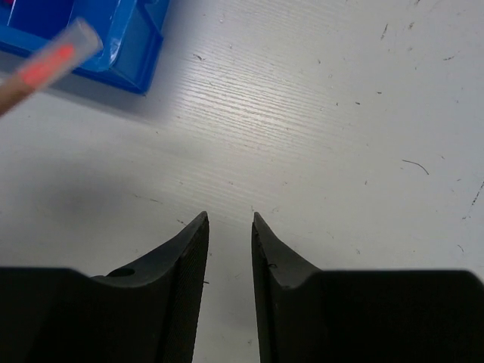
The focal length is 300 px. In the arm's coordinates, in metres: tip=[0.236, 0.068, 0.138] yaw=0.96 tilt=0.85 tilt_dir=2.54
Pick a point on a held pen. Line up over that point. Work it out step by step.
Held pen: pixel (45, 63)
Going straight down, the gripper lands at: (237, 199)
Offset right in the image ~ -0.086 m
Offset up in the image ~ 0.073 m
Image right, in the arm's axes = (cos(yaw), sin(yaw)) = (cos(0.96), sin(0.96)) = (0.574, 0.819)
Image up, in the arm's axes = (-sin(yaw), cos(yaw)) = (-0.819, 0.574)
Move = offset right * image right + offset up * image up = -0.086 * (0.574, 0.819) + 0.073 * (-0.819, 0.574) = (-0.109, -0.029) m
New position = tip + move = (0.236, 0.068) + (-0.109, -0.029) = (0.127, 0.039) m
Length of the move = sqrt((-0.109)**2 + (-0.029)**2) = 0.113 m
Lined up before the move (within 0.02 m)? 0.113 >= 0.02, so no
